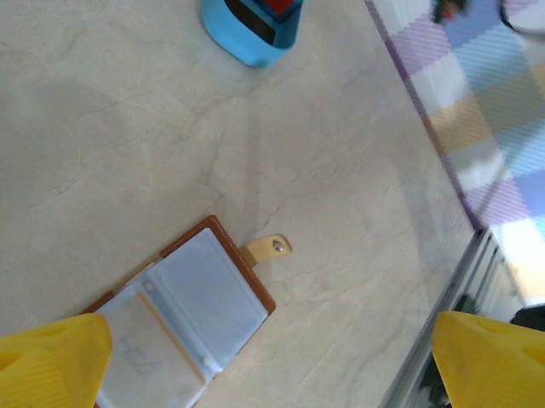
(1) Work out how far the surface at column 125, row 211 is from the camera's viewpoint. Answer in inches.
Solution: 9.9 inches
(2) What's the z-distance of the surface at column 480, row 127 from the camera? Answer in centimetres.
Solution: 63.2 centimetres
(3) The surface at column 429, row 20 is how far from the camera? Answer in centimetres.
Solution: 61.8 centimetres
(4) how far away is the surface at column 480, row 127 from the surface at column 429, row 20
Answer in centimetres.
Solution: 22.2 centimetres
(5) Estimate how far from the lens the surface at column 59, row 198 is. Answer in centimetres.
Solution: 22.6 centimetres
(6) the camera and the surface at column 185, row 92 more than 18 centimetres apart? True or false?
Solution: true
